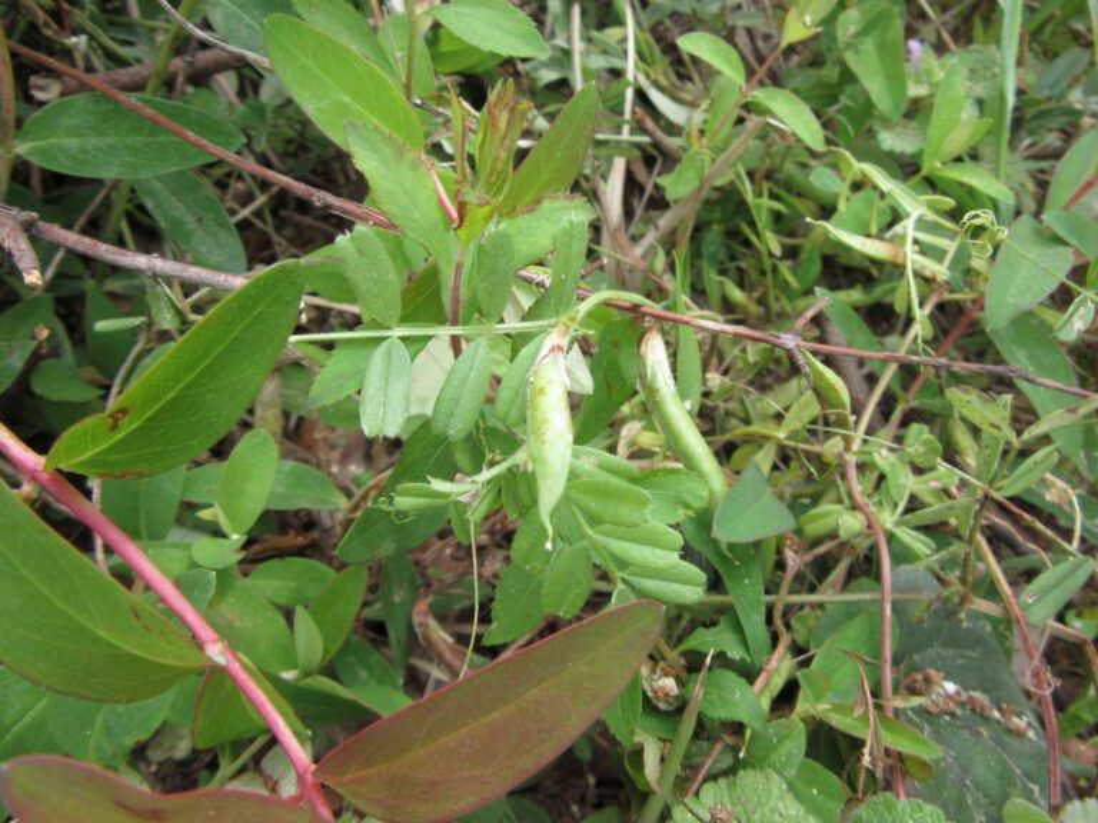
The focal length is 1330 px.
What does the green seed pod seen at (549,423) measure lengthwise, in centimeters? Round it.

3

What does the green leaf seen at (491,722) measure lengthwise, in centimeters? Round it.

5

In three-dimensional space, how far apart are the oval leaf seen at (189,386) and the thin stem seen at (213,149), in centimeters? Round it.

7

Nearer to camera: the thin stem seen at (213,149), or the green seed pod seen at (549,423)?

green seed pod

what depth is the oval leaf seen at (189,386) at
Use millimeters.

188

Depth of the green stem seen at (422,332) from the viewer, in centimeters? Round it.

20

